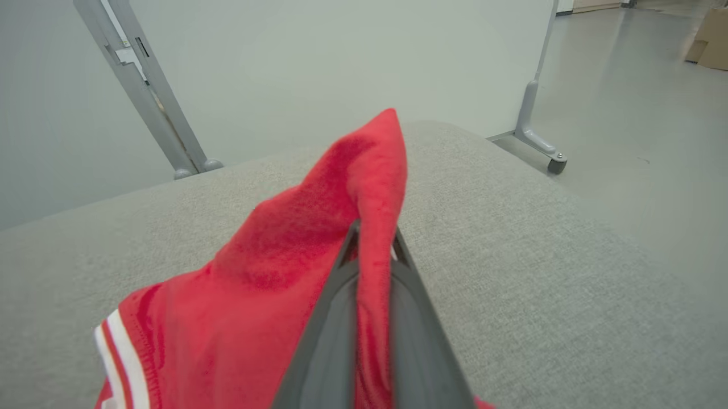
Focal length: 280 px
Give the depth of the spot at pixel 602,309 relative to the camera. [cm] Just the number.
17.3
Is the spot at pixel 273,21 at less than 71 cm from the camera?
Yes.
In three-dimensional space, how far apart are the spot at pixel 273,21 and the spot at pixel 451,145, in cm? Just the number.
45.5
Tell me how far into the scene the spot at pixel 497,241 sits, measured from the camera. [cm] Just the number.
22.3
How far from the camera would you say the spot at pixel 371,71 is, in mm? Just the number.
665
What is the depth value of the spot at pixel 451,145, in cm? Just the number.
33.9
